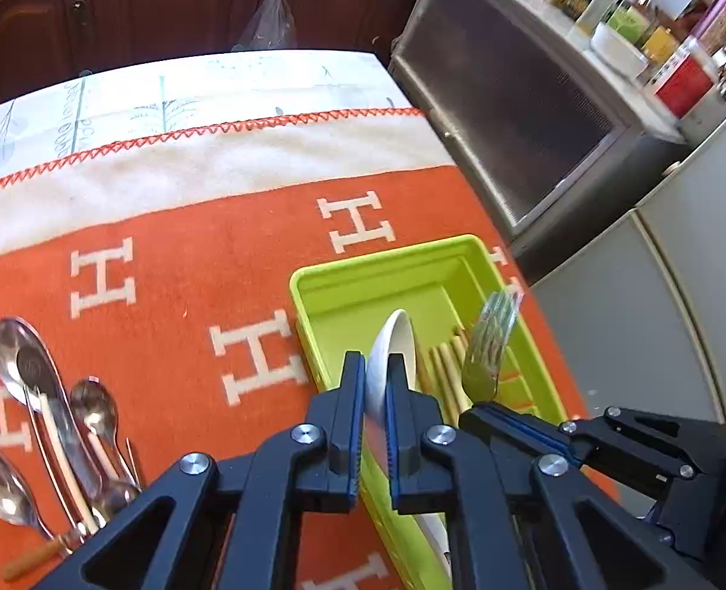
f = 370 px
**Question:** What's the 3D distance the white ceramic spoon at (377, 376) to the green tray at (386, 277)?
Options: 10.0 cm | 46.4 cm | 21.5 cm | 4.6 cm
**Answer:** 10.0 cm

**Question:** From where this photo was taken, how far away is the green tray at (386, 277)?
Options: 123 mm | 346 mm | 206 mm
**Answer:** 206 mm

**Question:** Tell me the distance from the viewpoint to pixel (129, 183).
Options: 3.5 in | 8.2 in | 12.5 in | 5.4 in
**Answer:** 8.2 in

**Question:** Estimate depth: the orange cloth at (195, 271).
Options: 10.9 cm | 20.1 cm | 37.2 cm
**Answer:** 20.1 cm

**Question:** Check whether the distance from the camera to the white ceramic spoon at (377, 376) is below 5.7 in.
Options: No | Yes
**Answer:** Yes

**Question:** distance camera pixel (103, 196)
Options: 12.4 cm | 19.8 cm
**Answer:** 19.8 cm

